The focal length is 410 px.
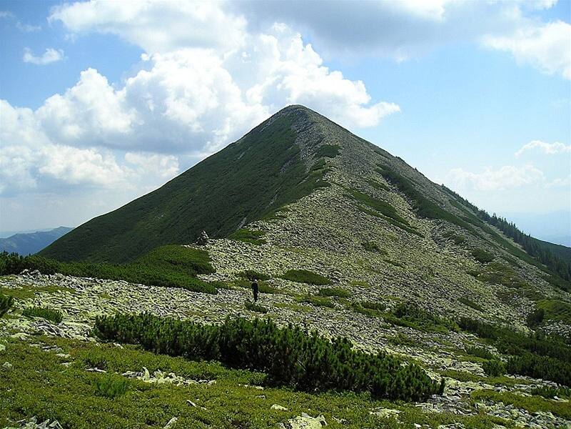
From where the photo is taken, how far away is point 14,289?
22594mm

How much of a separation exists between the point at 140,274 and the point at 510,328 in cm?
3575

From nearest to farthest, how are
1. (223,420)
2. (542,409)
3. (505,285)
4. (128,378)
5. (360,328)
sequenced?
1. (223,420)
2. (128,378)
3. (542,409)
4. (360,328)
5. (505,285)

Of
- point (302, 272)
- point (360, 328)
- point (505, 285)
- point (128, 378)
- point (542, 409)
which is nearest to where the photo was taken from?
point (128, 378)

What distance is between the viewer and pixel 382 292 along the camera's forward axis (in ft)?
143

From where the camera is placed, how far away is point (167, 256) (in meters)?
42.5

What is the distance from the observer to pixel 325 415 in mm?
12578

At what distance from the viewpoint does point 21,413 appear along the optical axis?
9680 millimetres

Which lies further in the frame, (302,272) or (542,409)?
(302,272)

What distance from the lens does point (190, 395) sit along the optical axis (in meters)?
12.4

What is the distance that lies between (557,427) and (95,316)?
1982cm

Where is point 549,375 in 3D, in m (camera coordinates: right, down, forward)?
(14.80, 9.01, 23.14)

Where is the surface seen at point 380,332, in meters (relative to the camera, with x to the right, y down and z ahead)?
(6.71, 8.27, 29.11)

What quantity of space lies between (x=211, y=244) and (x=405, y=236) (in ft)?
129

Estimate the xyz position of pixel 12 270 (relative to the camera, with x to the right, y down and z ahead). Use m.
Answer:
(-17.86, 3.67, 27.05)

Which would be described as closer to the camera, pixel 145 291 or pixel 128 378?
pixel 128 378

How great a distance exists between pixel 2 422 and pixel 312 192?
2728 inches

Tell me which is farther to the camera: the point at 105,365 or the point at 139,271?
the point at 139,271

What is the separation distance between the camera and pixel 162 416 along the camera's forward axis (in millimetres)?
10641

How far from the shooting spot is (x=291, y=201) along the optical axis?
237ft

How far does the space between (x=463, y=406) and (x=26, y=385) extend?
1453 cm

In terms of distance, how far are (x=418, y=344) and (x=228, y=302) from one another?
44.0 ft

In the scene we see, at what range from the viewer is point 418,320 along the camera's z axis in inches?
1362
